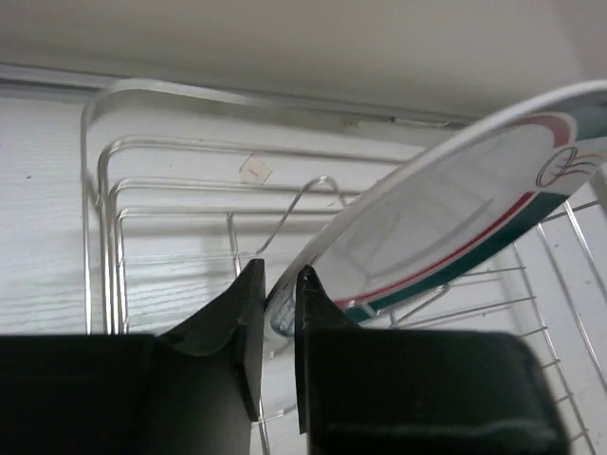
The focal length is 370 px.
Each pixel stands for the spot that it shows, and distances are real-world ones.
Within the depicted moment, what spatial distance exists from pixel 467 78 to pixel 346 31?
0.609 ft

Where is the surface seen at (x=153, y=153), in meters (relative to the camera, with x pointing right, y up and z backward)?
(-0.096, 0.052, -0.249)

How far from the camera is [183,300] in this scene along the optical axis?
0.223m

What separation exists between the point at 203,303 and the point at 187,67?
0.183 m

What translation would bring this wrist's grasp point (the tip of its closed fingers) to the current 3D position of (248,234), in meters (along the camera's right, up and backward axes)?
(-0.028, 0.014, -0.110)

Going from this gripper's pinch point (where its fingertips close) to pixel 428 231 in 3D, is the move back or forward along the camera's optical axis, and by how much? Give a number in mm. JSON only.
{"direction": "forward", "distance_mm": 30}

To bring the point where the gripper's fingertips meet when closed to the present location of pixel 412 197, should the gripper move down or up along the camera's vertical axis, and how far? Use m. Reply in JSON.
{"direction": "up", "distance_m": 0.030}

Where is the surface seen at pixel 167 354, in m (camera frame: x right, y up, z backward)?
(-0.017, -0.017, -0.050)

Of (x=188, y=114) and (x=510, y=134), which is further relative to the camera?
(x=188, y=114)

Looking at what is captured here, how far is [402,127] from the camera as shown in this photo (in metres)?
0.400

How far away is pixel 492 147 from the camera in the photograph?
136 mm

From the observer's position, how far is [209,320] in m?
0.087

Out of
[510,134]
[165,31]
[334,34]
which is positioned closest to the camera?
[510,134]

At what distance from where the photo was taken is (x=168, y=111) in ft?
0.880

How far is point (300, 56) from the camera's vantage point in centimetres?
30.8

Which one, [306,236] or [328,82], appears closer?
[306,236]

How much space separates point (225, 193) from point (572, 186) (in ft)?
0.663

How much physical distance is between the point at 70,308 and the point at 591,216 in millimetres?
676

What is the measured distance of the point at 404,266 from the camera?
20.1 cm

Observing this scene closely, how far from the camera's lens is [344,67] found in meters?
0.336

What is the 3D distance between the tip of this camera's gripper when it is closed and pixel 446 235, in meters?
0.091

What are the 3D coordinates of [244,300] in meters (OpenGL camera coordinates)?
(-0.015, -0.020, -0.108)

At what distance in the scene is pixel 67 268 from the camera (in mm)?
200

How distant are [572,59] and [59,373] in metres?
0.560

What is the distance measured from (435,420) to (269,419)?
211 mm

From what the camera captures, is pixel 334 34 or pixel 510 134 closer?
pixel 510 134

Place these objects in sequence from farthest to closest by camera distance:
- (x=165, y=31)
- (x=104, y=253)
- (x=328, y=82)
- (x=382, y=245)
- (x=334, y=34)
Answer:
(x=328, y=82), (x=334, y=34), (x=165, y=31), (x=104, y=253), (x=382, y=245)
